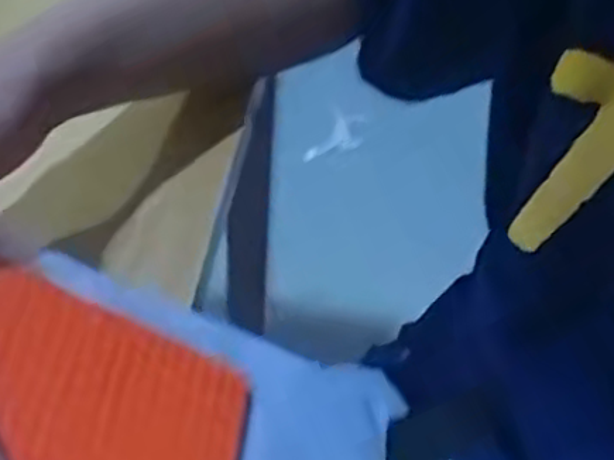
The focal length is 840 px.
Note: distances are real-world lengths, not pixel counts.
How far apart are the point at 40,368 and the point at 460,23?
0.741ft

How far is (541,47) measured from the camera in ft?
1.08

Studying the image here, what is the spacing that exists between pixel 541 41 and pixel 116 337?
196mm

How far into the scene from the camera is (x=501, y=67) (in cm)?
35.9

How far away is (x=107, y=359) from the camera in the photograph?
0.33 metres

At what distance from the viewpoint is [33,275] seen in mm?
322

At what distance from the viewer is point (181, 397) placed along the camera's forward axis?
1.092 feet

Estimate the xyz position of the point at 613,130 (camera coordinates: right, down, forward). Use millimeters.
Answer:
(103, -33, 314)

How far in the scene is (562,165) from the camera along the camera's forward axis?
12.71 inches

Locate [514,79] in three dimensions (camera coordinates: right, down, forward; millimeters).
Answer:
(79, -58, 353)

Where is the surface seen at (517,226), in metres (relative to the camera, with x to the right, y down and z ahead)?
(0.078, -0.001, 0.341)

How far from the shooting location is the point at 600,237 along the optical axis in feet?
1.12

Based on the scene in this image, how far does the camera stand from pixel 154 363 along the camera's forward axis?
33.6 cm

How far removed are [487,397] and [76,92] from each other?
0.23m

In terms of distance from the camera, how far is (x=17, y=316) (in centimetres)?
31.1
